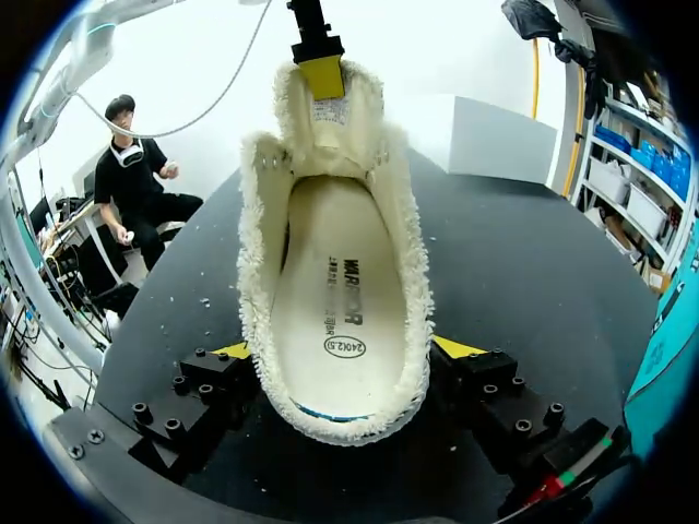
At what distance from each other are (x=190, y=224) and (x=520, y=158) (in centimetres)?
57.7

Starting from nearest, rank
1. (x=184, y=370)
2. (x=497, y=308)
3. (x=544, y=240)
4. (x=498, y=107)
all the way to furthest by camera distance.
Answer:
(x=184, y=370) < (x=497, y=308) < (x=544, y=240) < (x=498, y=107)

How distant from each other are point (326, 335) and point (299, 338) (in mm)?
11

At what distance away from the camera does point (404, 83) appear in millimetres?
1065

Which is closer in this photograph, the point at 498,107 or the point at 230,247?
the point at 230,247

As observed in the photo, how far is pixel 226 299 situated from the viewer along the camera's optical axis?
15.0 cm

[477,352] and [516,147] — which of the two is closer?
[477,352]

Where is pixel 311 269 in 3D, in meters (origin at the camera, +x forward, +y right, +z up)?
(0.125, -0.022, -0.005)

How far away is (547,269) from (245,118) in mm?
1522

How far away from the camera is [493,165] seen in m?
0.347

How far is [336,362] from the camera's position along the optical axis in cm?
8.5

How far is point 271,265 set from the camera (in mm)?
105

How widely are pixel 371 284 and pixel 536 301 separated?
0.138 metres

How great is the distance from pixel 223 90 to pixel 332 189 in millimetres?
1439

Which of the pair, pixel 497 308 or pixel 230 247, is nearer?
pixel 497 308

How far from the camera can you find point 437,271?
0.170 meters

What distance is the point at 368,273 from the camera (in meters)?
0.124

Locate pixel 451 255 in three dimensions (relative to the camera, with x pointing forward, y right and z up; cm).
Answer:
(18.4, 8.5, 0.3)

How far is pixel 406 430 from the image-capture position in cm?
8.4

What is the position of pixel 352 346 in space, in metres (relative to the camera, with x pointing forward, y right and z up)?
(0.092, 0.000, -0.036)

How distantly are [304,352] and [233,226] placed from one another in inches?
7.83

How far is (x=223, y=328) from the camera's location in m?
0.131

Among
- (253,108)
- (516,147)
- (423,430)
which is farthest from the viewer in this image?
(253,108)
